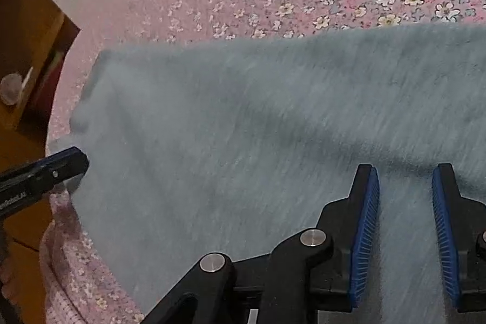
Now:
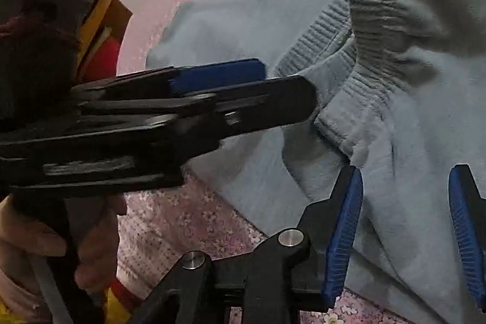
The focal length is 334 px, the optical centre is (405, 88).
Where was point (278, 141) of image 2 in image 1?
hidden
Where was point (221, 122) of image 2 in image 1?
moved
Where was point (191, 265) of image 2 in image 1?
on the gripper
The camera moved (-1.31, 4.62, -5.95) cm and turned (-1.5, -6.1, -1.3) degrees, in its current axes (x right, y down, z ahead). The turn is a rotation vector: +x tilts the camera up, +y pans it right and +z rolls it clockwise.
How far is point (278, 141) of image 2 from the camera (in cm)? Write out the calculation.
In image 1: hidden, so can't triangulate
Depth by eye ≈ 16.8 cm
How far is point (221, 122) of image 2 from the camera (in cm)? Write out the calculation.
In image 1: it moved, so can't triangulate
Depth by eye ≈ 10.7 cm
